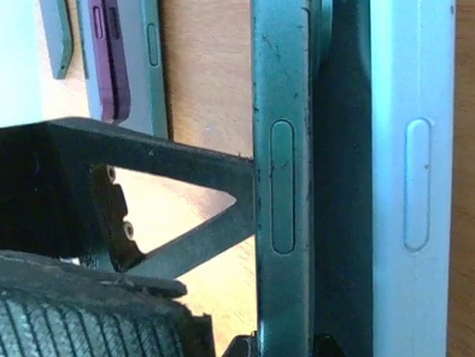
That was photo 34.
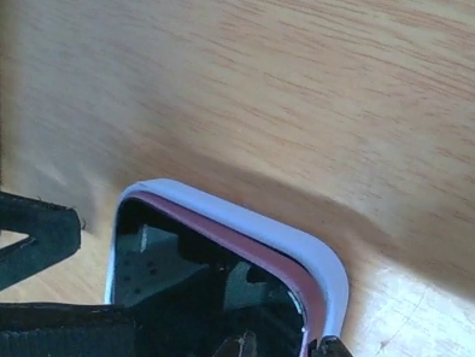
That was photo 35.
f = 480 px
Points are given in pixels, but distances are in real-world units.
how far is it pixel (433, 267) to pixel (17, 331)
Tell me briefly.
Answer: About 91 millimeters apart.
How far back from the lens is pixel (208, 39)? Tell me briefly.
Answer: Close to 132 millimeters.
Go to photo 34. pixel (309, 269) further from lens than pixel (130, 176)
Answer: No
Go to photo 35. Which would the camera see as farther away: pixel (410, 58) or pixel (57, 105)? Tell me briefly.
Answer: Pixel (57, 105) sits farther back.
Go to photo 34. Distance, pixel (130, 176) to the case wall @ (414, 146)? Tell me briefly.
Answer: roughly 239 millimeters
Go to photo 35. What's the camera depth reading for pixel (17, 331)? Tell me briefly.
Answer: Depth: 100 millimeters.
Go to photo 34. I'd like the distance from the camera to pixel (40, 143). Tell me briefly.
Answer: The camera is 151 millimeters from pixel (40, 143).
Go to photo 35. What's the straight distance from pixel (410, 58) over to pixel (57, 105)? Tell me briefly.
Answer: About 126 millimeters, straight-line.
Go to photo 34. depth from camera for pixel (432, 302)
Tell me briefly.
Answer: Looks like 67 millimeters.
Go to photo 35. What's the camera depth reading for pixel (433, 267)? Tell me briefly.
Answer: 106 millimeters or so.
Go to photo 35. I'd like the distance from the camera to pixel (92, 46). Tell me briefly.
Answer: Around 160 millimeters.
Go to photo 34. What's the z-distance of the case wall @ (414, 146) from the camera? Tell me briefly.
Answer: Looks like 64 millimeters.
